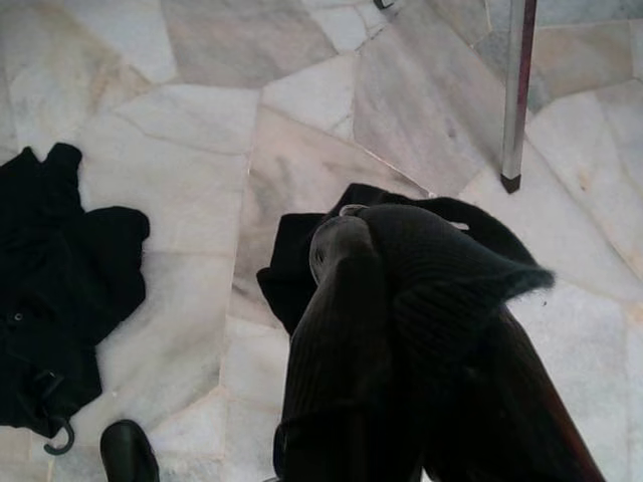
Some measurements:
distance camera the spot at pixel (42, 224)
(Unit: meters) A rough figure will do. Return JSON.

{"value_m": 0.67}

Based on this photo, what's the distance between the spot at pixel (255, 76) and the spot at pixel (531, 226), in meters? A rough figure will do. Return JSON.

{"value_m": 0.56}

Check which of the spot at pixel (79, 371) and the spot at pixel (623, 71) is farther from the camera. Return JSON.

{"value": "spot at pixel (623, 71)"}

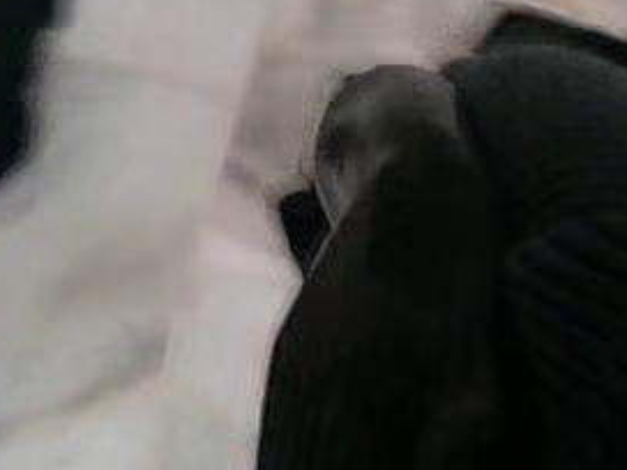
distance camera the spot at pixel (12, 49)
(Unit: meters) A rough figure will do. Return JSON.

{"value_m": 0.69}

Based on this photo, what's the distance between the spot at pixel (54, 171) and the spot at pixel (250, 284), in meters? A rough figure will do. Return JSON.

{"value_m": 0.17}

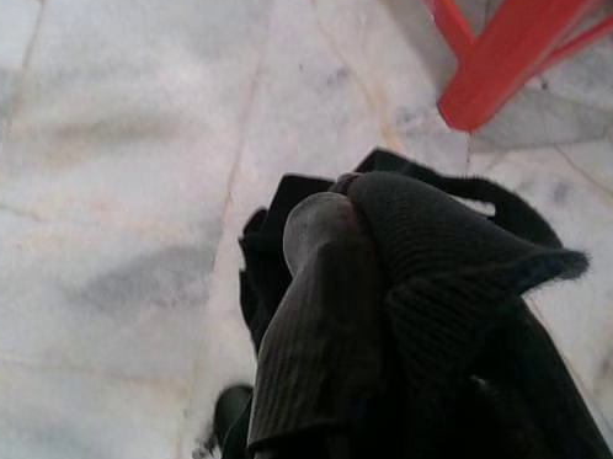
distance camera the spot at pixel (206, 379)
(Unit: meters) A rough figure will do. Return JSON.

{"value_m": 0.65}

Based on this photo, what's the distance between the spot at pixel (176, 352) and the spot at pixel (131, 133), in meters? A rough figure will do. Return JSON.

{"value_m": 0.31}

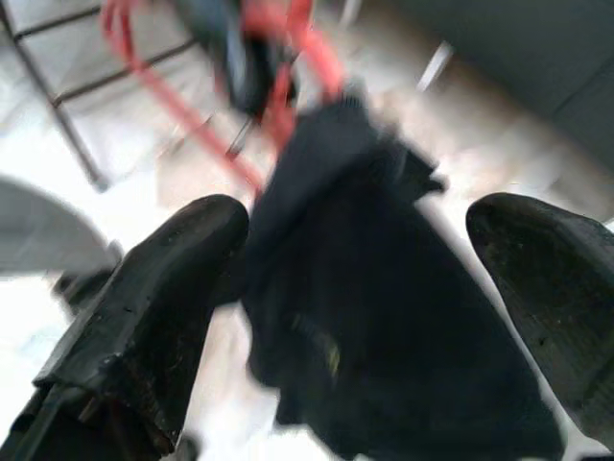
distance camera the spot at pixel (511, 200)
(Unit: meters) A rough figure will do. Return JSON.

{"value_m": 0.09}

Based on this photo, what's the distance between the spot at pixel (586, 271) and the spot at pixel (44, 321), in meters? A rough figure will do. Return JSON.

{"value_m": 1.01}

